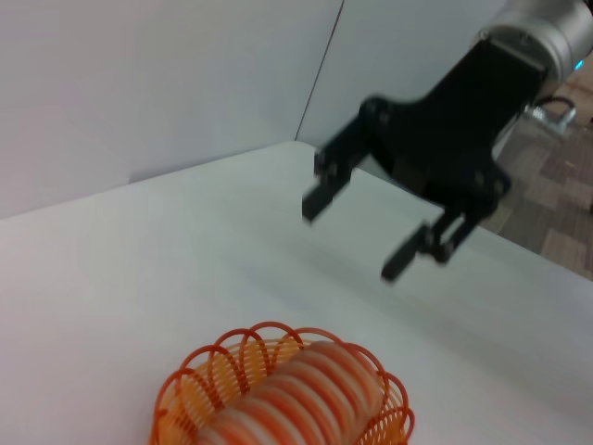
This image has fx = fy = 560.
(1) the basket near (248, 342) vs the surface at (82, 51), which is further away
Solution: surface at (82, 51)
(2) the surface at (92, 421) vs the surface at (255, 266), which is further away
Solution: surface at (255, 266)
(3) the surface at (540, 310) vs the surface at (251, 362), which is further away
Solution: surface at (540, 310)
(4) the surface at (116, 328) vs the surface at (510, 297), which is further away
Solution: surface at (510, 297)
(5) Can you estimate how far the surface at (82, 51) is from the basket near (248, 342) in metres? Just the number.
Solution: 0.271
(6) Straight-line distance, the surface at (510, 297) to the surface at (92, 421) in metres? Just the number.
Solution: 0.486
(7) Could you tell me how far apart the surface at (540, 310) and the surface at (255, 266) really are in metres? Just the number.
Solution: 0.339
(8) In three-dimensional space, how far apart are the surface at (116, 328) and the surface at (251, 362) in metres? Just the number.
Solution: 0.107
